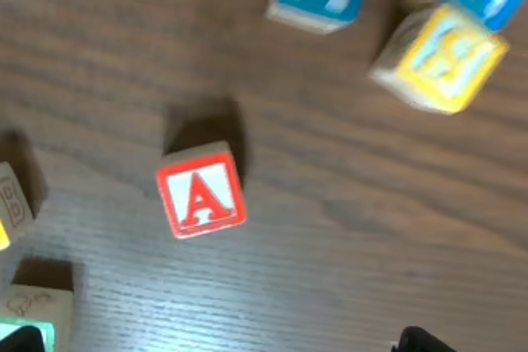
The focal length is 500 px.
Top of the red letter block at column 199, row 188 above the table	0.03 m
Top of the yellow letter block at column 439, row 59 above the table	0.03 m
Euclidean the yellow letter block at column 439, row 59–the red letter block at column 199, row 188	0.10 m
